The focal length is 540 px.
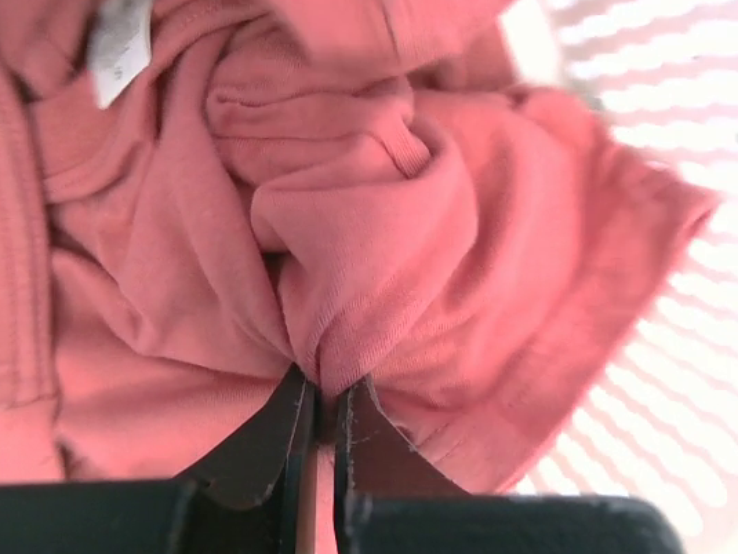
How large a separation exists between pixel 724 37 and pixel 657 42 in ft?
0.059

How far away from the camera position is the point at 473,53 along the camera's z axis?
0.153 m

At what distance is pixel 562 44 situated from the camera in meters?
0.166

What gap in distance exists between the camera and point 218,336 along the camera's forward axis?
142mm

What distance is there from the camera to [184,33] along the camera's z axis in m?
0.138

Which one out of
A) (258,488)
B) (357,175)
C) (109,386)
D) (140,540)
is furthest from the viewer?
(109,386)

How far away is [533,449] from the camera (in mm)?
159

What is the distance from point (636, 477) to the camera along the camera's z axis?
177mm

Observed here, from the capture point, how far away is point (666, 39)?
13.6 centimetres

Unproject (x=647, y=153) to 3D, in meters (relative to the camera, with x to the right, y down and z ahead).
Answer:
(0.081, -0.036, 0.158)

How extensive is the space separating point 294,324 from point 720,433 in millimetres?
132

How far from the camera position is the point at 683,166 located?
5.86 inches

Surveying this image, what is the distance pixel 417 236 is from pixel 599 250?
0.068 meters

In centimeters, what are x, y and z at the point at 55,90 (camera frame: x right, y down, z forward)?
(-8.3, -4.9, 14.0)

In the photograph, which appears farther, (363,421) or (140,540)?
(363,421)

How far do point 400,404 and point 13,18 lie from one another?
136mm

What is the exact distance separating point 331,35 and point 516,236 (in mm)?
67

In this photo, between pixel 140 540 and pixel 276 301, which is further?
pixel 276 301

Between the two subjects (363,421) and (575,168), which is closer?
(363,421)

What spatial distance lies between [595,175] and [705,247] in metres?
0.037

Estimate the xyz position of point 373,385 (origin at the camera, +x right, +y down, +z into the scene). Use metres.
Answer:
(0.001, 0.025, 0.126)

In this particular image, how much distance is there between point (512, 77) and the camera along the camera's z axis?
0.163 m

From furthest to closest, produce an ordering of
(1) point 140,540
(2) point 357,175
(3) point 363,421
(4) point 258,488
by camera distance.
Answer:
(2) point 357,175 → (3) point 363,421 → (4) point 258,488 → (1) point 140,540
